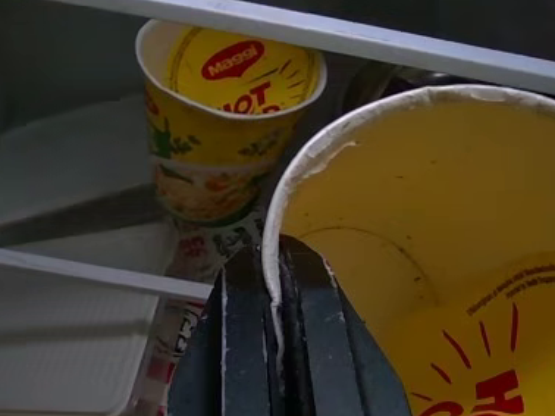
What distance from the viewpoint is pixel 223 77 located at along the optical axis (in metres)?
0.307

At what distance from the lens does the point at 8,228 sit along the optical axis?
0.496 meters

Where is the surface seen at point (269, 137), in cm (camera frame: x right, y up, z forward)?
(-0.5, 3.5, 29.0)

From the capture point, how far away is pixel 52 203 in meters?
0.493

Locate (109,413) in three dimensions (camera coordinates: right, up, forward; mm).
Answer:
(-105, -128, 370)

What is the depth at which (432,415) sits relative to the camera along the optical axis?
0.148 meters

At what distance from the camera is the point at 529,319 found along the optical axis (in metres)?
0.141

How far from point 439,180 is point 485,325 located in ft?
0.129

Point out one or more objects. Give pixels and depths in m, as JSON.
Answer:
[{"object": "yellow noodle cup", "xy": [477, 260], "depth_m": 0.150}, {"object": "white shelf rail", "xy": [184, 2], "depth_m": 0.180}]

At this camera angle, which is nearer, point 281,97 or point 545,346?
point 545,346

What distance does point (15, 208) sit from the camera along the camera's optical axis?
19.55 inches

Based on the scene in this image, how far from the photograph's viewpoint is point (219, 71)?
1.006 ft

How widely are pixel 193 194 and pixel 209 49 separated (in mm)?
79

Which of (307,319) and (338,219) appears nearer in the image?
(307,319)

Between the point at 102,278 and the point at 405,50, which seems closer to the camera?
the point at 405,50

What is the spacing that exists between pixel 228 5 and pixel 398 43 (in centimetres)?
5.6

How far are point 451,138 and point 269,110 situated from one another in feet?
0.619

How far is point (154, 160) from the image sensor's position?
0.322m
